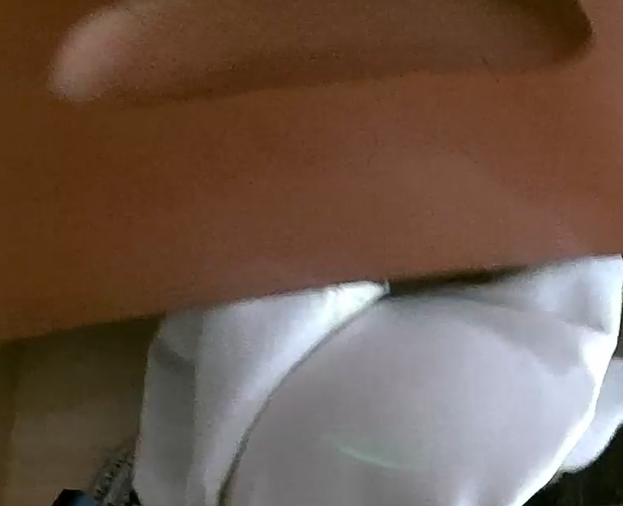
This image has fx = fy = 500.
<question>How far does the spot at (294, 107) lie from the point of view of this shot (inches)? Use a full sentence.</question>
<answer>The depth of the spot at (294, 107) is 3.6 in.</answer>
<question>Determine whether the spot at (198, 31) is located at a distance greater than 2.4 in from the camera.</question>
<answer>Yes.</answer>
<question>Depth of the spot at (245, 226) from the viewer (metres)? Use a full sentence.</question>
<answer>In camera coordinates, the spot at (245, 226) has a depth of 0.111 m.</answer>
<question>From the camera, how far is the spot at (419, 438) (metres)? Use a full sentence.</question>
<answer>The spot at (419, 438) appears at a camera distance of 0.111 m.</answer>
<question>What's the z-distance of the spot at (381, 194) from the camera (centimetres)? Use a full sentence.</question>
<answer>The camera is separated from the spot at (381, 194) by 11.0 cm.</answer>
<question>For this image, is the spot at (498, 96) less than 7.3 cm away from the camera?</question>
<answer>No.</answer>
